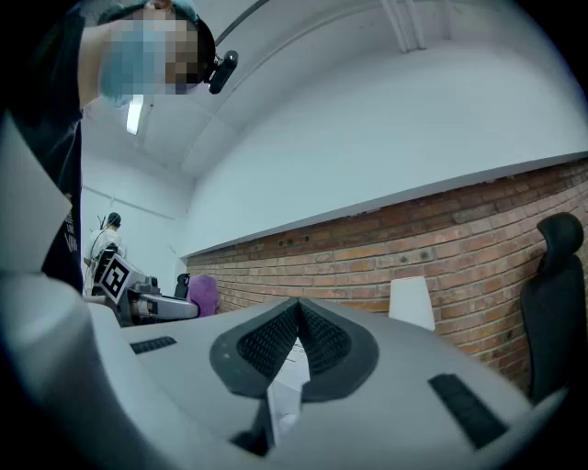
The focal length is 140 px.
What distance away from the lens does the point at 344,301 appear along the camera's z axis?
567mm

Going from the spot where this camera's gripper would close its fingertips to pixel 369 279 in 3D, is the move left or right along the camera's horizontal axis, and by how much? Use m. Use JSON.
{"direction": "right", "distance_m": 0.322}

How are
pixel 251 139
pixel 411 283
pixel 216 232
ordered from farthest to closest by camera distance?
pixel 251 139 → pixel 216 232 → pixel 411 283

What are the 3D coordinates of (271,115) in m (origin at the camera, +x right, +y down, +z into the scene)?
(-0.268, -1.276, 1.245)

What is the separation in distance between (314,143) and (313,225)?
0.486 metres

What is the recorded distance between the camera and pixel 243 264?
1.060m

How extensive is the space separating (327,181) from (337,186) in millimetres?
65

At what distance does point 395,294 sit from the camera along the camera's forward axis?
0.365m

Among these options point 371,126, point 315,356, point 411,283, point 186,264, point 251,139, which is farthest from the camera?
point 186,264

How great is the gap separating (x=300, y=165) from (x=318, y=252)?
50.0 cm

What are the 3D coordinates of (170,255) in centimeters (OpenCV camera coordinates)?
(-220.5, 42.7, 192.5)

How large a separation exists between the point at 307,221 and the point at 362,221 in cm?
26.5

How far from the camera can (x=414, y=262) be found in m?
0.444

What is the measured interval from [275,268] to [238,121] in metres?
1.960

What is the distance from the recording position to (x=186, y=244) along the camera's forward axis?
184.0cm

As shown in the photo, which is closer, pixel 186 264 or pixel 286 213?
pixel 286 213

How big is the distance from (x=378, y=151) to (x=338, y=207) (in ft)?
1.018

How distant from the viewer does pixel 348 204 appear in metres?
0.531

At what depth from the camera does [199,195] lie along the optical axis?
6.612ft

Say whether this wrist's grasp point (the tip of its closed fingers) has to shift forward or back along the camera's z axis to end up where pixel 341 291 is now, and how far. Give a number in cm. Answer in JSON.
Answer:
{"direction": "forward", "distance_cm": 48.3}

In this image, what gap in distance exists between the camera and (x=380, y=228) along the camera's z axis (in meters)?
0.559

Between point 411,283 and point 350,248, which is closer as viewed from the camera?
point 411,283

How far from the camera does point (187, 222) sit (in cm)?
209.3

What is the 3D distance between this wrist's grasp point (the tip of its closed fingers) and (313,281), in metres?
0.617

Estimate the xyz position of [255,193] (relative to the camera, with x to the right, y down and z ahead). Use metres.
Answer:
(-0.285, -0.272, 0.947)

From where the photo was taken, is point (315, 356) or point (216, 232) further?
point (216, 232)

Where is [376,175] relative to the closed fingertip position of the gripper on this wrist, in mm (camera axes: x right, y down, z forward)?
(327, -275, 380)
